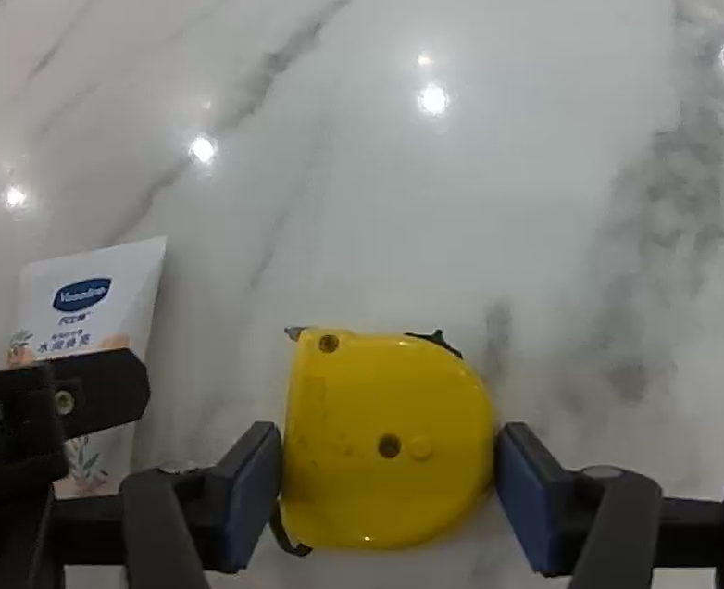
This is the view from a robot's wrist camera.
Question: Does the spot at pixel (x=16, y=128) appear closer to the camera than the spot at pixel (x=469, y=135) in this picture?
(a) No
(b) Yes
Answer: (a) No

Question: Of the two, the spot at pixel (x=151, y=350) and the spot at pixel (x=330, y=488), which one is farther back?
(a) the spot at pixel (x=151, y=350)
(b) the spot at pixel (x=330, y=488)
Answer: (a) the spot at pixel (x=151, y=350)

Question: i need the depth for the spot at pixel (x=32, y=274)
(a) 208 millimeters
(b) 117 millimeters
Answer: (a) 208 millimeters

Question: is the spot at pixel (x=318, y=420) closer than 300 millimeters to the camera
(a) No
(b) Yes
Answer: (b) Yes

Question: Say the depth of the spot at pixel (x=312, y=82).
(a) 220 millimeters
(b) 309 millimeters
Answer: (a) 220 millimeters

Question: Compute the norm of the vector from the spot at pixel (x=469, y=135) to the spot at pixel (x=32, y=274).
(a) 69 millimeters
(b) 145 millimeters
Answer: (b) 145 millimeters

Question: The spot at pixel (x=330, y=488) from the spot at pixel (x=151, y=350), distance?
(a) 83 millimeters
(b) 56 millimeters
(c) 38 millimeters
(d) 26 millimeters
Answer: (a) 83 millimeters

